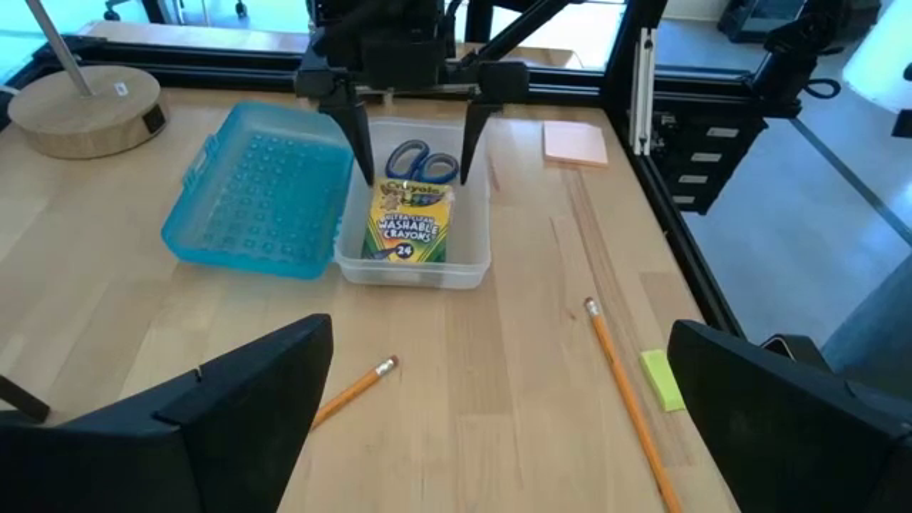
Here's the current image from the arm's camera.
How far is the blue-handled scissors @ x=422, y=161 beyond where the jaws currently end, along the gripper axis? Approximately 0.423 metres.
